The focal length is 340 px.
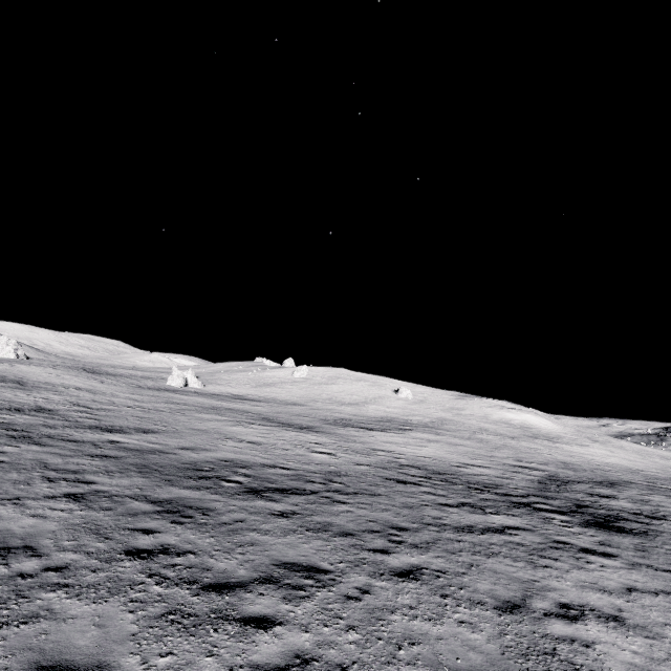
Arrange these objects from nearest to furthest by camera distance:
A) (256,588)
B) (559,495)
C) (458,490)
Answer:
(256,588) < (458,490) < (559,495)

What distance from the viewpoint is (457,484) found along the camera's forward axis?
1767cm

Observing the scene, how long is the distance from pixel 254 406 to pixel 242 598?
39.3m

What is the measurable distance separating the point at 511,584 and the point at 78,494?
11.7m

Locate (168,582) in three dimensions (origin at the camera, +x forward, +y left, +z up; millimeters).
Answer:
(6188, 3084, -4554)

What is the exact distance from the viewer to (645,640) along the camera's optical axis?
21.4ft

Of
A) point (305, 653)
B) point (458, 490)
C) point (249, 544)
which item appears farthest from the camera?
point (458, 490)

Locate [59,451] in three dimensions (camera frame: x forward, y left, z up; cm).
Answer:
(1344, 1106, -464)

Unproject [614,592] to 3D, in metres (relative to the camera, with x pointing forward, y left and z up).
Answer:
(8.25, -6.87, -6.33)

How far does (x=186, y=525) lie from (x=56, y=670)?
4.46 metres

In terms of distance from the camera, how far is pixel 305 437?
84.7ft

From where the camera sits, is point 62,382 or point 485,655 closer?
point 485,655

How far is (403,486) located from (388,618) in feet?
32.8

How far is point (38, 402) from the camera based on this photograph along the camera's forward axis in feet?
79.9

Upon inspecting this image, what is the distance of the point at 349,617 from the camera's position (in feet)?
19.5

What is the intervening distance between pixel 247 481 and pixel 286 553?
221 inches

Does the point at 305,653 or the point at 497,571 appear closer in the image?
the point at 305,653

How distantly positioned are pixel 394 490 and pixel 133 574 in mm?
10961

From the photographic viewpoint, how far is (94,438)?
645 inches

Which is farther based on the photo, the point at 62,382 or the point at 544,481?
the point at 62,382

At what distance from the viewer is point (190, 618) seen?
17.6ft

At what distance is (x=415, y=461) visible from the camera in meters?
22.7

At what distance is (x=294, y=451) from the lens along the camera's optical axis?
20.4 m
